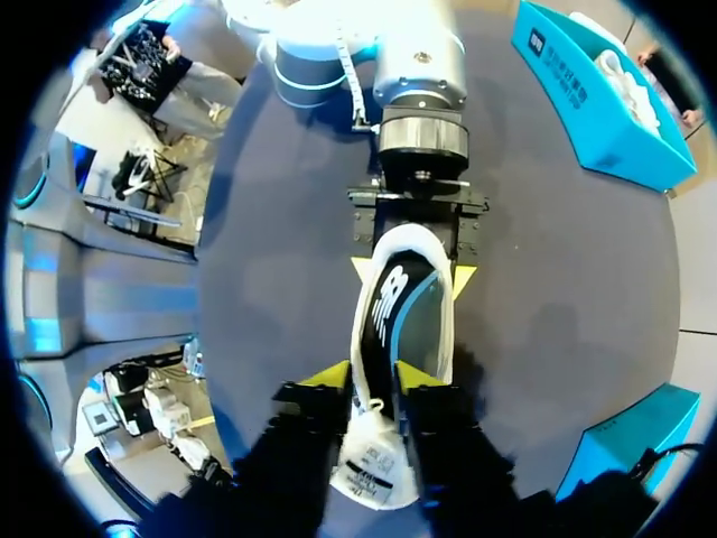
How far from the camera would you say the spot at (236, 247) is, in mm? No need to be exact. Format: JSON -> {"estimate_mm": 317}
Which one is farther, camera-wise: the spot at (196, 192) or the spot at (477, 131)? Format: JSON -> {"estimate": "spot at (196, 192)"}
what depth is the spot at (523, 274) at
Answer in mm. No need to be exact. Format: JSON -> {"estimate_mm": 239}
